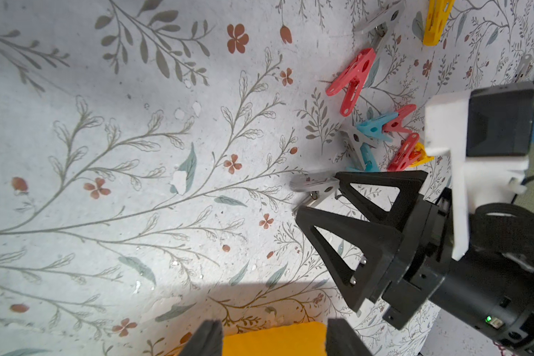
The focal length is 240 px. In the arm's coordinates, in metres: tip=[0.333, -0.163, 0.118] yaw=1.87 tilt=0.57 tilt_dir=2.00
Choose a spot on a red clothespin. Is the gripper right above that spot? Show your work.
Red clothespin: at (392, 126)
Spot straight below the gripper: (199, 213)
Offset right in the image ≈ 0.214 m
Offset up in the image ≈ 0.045 m
Image right, in the arm's axes = (cos(yaw), sin(yaw)) = (cos(1.87), sin(1.87)) = (-0.295, 0.956)
Image up, in the arm's axes = (-sin(yaw), cos(yaw)) = (-0.956, -0.295)
Move = offset right × image right + offset up × image up = 0.214 × (-0.295, 0.956) + 0.045 × (-0.956, -0.295) = (-0.106, 0.191) m
Target = tip + move = (0.333, -0.163) + (-0.106, 0.191) = (0.227, 0.028) m
Distance to move = √((-0.106)² + 0.191²) = 0.218 m
Lined up (within 0.02 m)? 0.218 ≥ 0.02, so no
